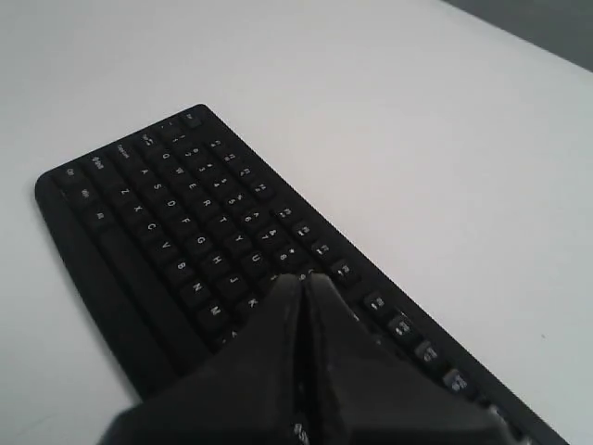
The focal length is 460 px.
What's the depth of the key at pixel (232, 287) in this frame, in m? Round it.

0.26 meters

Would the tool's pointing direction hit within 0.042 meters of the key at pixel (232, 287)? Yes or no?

no

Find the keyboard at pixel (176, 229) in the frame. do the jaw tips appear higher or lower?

lower

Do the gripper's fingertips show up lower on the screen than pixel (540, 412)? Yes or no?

no

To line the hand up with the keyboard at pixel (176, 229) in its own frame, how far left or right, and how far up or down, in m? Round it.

left: 0.08 meters, then down: 0.04 meters

